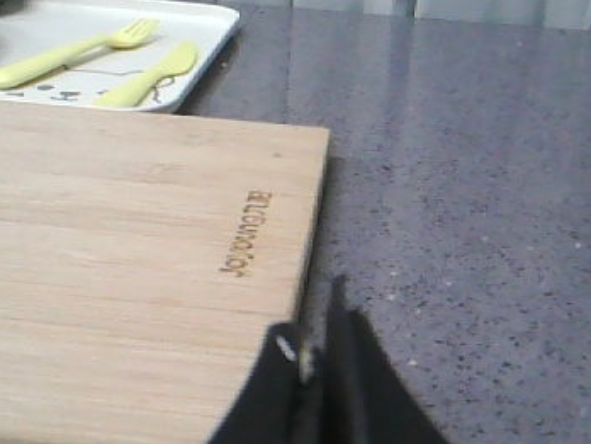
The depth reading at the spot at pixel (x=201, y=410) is 23.2 cm.
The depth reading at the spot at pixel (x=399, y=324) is 30.3 cm.
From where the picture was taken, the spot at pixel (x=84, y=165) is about 36.9 cm away.
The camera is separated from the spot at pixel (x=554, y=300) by 32.4 cm.
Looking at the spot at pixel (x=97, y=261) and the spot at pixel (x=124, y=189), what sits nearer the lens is the spot at pixel (x=97, y=261).
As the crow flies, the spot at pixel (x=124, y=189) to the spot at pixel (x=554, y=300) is 17.8 cm.
